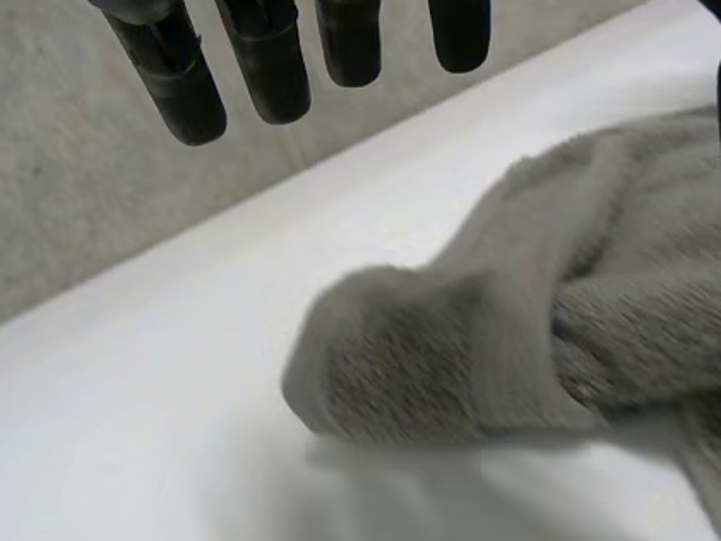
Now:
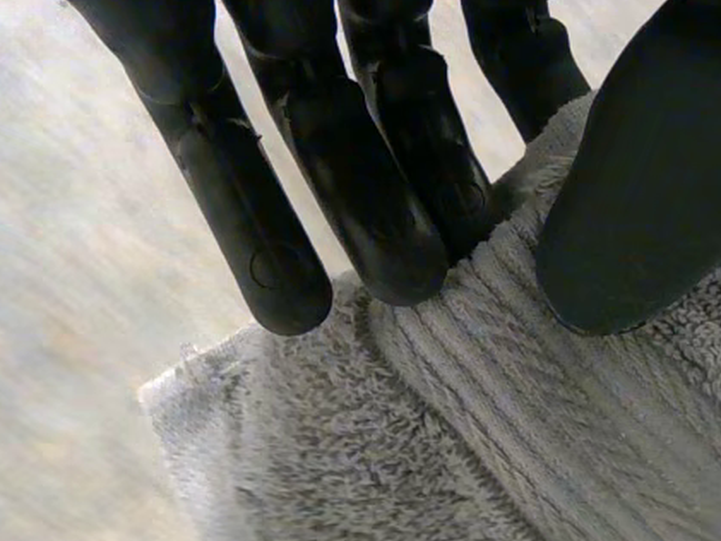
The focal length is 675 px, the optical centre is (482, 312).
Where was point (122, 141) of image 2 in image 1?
out of view
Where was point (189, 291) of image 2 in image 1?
out of view
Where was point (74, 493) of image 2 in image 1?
out of view
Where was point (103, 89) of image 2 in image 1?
out of view
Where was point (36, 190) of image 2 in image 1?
out of view
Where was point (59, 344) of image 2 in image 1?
out of view
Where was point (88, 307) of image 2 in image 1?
out of view
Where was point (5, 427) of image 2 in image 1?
out of view
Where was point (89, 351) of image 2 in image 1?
out of view
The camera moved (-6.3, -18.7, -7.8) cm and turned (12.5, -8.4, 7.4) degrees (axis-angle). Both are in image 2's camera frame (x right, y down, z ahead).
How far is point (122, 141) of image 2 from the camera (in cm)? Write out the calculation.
Match in image 1: out of view, so can't triangulate
Estimated depth ≈ 61.8 cm
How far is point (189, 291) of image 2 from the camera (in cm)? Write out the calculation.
Match in image 1: out of view, so can't triangulate
Estimated depth ≈ 62.6 cm
